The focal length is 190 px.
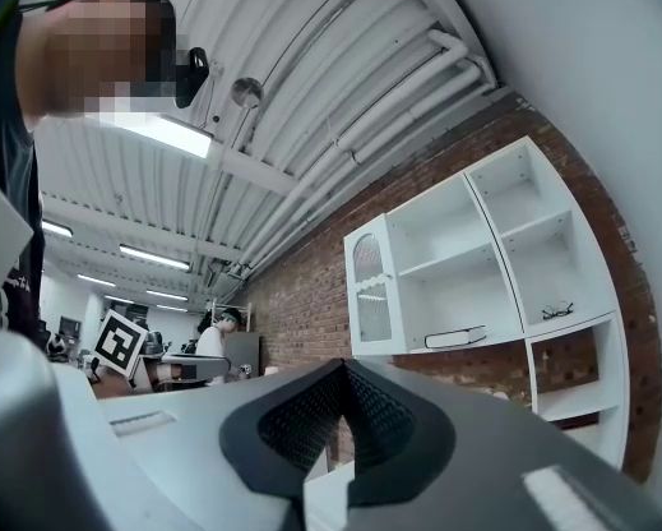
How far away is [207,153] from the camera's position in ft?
3.802

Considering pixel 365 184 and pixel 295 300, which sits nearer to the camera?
pixel 365 184

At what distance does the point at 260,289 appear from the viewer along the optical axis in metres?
3.037

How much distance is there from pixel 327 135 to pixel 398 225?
3.573ft

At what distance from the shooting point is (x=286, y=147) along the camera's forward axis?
156.0 cm

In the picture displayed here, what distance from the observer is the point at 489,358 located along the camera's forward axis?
0.622m

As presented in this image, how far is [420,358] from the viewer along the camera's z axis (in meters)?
0.880

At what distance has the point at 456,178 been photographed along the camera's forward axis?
25.11 inches

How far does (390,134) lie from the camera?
1041 mm

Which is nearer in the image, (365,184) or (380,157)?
(380,157)

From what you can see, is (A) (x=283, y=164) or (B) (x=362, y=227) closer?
(B) (x=362, y=227)

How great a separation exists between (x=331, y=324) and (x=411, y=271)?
37.73 inches

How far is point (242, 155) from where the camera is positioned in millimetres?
1546

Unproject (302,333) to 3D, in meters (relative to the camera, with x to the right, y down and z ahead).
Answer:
(-0.276, 0.655, 1.796)

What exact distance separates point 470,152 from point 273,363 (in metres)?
2.713

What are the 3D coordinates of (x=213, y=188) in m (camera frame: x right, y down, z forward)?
(-1.318, -0.855, 1.926)

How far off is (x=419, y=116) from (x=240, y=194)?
76.95 inches

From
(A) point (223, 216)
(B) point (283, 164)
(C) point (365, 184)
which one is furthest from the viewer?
(A) point (223, 216)

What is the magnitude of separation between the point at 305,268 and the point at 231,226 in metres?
1.455

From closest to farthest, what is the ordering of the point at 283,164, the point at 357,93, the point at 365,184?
the point at 357,93, the point at 365,184, the point at 283,164

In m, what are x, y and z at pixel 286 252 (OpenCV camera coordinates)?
(-0.595, -0.178, 2.547)

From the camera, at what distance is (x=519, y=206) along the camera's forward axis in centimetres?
58.2

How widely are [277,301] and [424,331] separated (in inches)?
78.84
